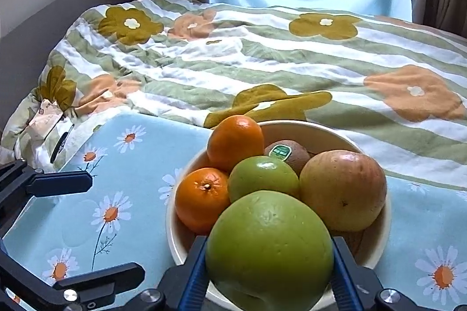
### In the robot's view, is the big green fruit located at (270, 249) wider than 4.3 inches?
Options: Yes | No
No

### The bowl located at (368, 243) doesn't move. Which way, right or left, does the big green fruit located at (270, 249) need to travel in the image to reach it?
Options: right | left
right

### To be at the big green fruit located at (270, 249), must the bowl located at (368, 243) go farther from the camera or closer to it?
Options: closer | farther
closer

